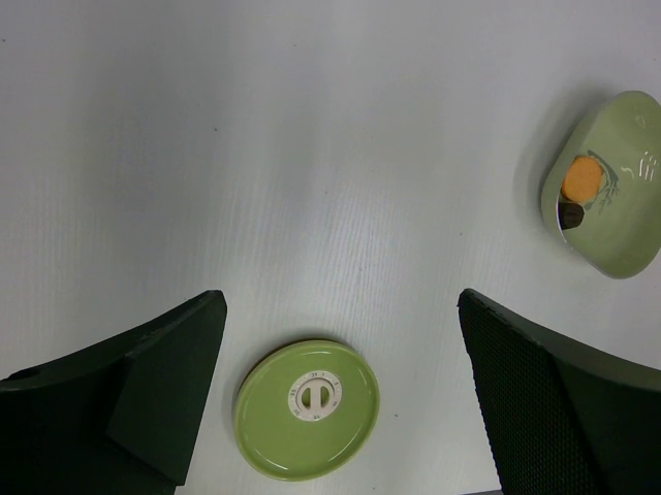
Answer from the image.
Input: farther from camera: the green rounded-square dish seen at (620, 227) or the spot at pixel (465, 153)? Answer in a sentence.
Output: My answer is the green rounded-square dish seen at (620, 227).
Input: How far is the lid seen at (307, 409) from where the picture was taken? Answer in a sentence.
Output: It's about 31.2 centimetres away.
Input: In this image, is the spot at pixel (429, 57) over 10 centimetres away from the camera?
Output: yes
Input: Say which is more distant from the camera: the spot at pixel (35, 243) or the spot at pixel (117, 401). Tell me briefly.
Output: Probably the spot at pixel (35, 243).
